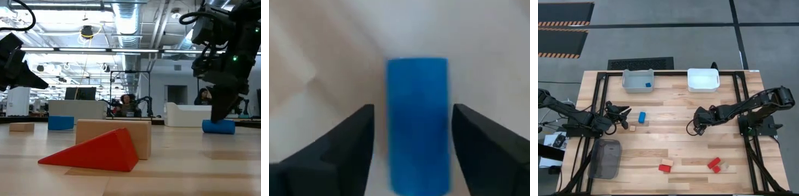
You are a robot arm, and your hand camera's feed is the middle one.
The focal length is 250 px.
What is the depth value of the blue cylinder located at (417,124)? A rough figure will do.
Approximately 10 centimeters.

